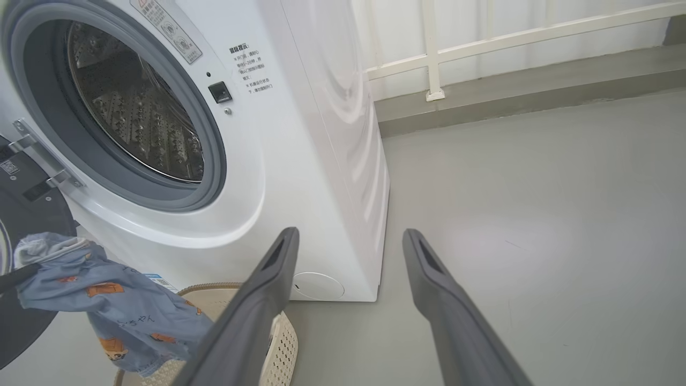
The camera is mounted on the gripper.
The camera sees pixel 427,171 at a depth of 32.5 inches.
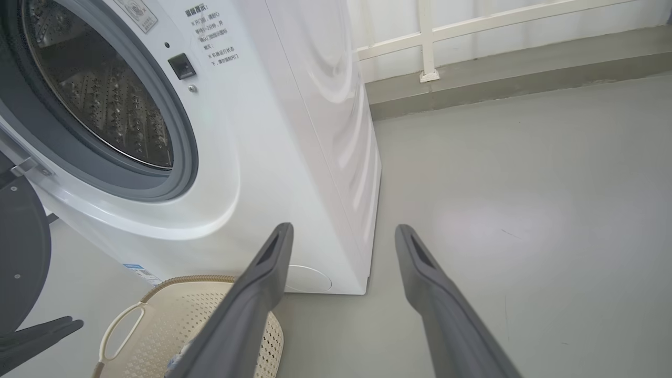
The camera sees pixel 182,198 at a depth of 16.1 inches.
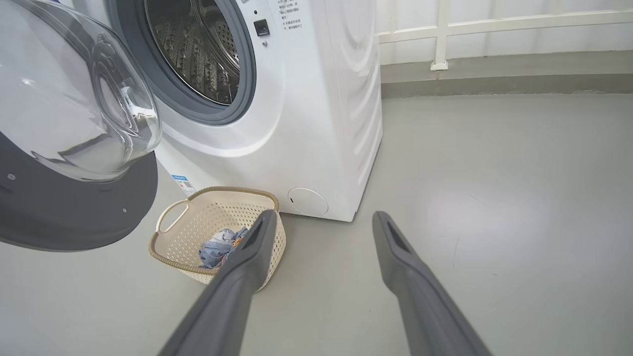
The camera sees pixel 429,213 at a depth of 23.0 inches.
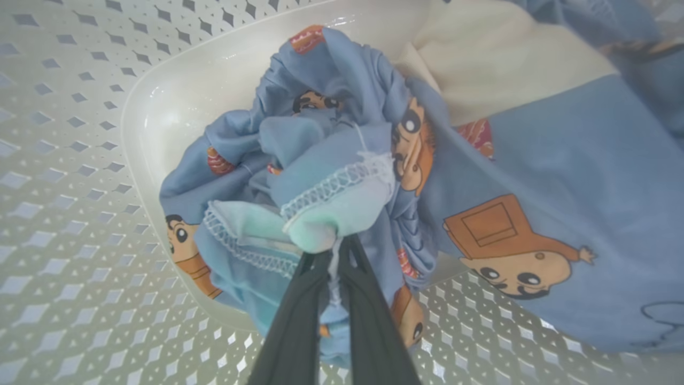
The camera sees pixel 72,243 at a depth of 4.5 inches.
